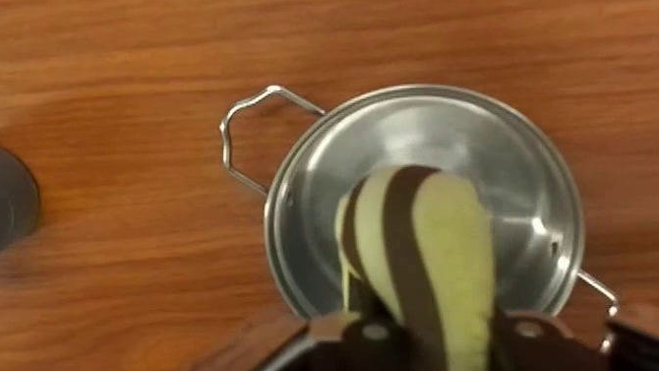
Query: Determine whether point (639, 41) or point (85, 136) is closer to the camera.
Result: The nearer one is point (639, 41).
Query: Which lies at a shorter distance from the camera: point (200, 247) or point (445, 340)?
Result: Looks like point (445, 340).
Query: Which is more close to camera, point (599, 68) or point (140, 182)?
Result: Looks like point (599, 68).
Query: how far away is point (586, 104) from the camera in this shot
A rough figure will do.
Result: 0.24 m.
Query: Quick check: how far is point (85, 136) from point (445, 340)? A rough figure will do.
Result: It comes to 0.19 m.
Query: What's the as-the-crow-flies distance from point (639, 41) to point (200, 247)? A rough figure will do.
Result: Best guess: 0.17 m.
